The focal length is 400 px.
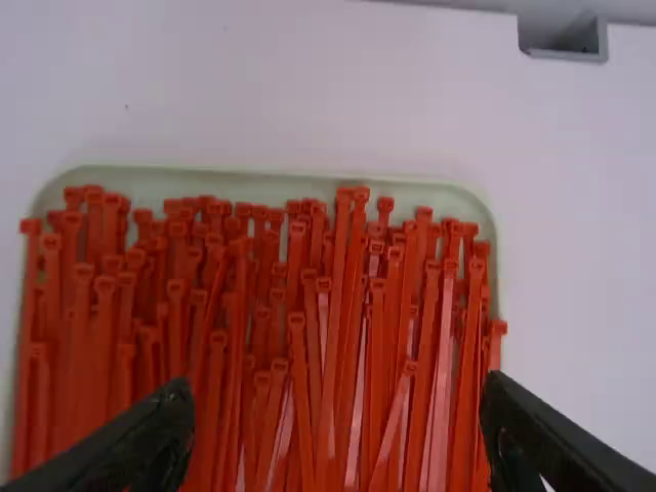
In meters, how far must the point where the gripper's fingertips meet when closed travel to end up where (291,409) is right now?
0.135

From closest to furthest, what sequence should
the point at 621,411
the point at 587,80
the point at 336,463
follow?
1. the point at 336,463
2. the point at 621,411
3. the point at 587,80

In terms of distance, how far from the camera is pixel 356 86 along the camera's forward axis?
0.835ft

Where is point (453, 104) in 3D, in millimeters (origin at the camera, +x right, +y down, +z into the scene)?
(76, -96, 261)

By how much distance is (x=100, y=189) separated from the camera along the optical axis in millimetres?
219

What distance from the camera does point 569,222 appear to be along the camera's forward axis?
0.260 m

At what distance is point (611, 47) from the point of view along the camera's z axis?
0.282 m

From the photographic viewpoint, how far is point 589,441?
0.205 feet

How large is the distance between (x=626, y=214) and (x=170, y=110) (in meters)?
0.301

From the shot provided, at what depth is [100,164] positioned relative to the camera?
0.219 meters

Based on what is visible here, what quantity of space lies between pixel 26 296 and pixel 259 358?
124 mm

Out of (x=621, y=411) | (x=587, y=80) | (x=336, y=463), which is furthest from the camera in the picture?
(x=587, y=80)

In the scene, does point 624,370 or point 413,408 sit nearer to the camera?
point 413,408

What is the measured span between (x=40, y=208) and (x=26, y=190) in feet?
0.062

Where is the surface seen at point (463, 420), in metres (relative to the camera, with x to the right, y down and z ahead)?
(0.072, 0.097, 0.225)

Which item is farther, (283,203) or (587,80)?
(587,80)

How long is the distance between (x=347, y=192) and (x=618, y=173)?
0.190 m

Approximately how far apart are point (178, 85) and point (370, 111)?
11.8 cm

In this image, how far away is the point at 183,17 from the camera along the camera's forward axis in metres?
0.247

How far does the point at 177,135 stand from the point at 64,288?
4.12 inches

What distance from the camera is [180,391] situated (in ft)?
0.283

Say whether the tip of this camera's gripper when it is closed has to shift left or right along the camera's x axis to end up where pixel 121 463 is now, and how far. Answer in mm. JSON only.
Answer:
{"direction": "left", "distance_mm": 35}

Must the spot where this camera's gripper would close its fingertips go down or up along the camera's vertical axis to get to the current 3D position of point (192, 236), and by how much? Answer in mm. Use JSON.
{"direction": "up", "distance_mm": 42}

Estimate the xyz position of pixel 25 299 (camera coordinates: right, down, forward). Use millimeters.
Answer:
(-161, 26, 205)

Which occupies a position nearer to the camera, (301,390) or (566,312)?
(301,390)

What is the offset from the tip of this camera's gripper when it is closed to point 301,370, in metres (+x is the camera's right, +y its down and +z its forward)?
(-0.019, 0.031, 0.122)

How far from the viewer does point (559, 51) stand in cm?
28.6
